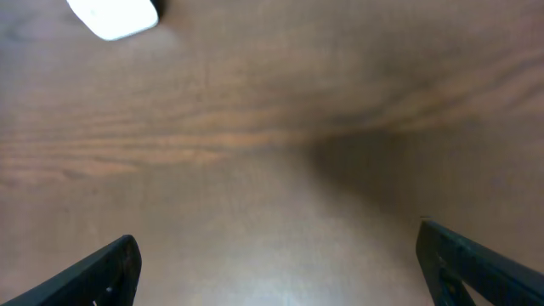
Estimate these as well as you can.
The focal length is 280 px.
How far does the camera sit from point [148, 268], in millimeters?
256 mm
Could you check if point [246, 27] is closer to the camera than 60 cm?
yep
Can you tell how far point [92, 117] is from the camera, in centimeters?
32.8 cm
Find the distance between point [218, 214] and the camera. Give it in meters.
0.255 m
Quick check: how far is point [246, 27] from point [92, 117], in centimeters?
21.3 cm
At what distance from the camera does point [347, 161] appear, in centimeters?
24.2 cm
